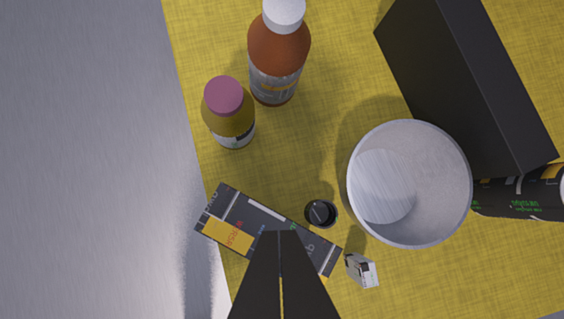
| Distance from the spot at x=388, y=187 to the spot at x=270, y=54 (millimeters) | 213 |
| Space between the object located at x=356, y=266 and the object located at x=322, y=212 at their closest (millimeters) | 40 |
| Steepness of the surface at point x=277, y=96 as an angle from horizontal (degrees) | 90 |
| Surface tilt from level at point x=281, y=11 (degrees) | 0 |
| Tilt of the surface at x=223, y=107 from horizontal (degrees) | 0 |
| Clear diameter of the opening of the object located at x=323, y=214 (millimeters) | 26 |
